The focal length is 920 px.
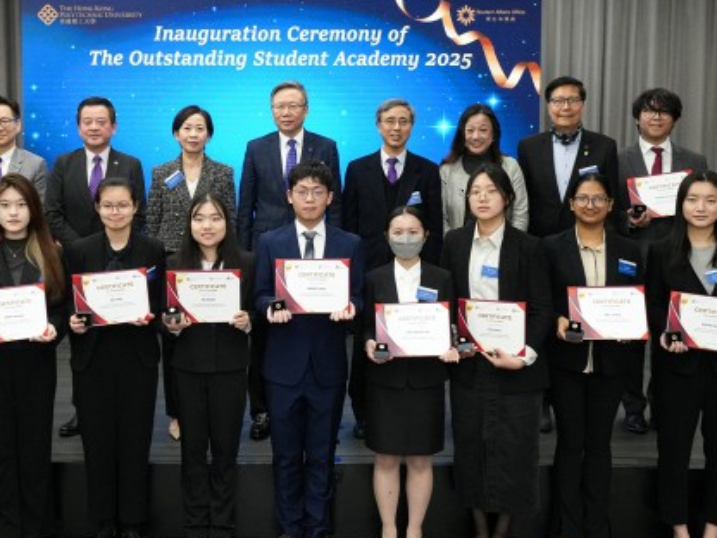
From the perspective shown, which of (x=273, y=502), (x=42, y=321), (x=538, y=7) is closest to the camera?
(x=42, y=321)

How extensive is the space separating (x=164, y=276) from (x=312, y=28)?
4.36m

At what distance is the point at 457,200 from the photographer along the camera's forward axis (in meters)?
4.21

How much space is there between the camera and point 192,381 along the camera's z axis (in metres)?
3.36

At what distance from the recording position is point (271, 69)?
733cm

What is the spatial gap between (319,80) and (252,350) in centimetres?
376

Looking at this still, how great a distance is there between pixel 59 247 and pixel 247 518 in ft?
4.35

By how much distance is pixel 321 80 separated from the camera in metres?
7.33

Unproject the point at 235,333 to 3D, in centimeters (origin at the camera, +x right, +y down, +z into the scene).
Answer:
(-45, 24, 336)

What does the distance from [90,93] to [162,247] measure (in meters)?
4.09

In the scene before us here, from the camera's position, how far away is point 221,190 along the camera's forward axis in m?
4.04

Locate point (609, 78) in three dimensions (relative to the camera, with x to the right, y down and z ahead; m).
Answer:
(2.21, -1.68, 8.37)

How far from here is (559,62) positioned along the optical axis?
833 centimetres

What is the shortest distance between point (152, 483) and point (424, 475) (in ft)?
3.66

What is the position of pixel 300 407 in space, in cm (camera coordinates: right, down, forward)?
(-21, 51, 340)

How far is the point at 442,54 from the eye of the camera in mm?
7316

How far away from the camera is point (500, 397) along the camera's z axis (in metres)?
3.40

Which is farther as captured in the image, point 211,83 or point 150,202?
point 211,83

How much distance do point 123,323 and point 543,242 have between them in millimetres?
1582

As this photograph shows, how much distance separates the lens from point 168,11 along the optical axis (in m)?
7.19

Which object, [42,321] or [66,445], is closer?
[42,321]

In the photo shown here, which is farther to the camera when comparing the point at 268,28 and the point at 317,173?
the point at 268,28

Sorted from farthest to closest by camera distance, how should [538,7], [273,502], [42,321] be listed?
[538,7] > [273,502] > [42,321]
